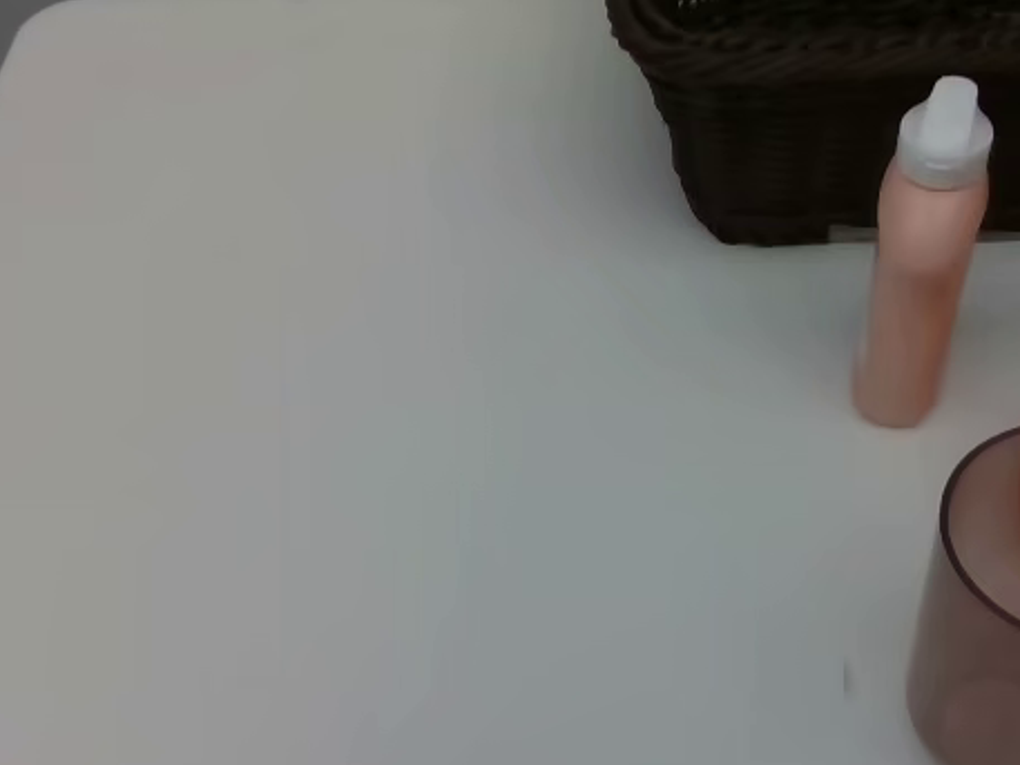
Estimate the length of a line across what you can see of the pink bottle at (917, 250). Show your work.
Physical span: about 2.8 cm
Edge pixels: (879, 241), (966, 262)
Span in the image = sqrt((966 - 879)^2 + (262 - 241)^2) = 89 px
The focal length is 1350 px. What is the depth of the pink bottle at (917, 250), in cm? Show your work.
Distance = focal length * physical span / span in the image = 1350 * 2.8 / 89 = 42.5 cm
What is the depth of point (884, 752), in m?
0.41
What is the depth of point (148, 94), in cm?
59.2
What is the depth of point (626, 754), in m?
0.41
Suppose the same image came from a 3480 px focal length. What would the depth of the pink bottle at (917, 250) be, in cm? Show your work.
Distance = focal length * physical span / span in the image = 3480 * 2.8 / 89 = 109.5 cm
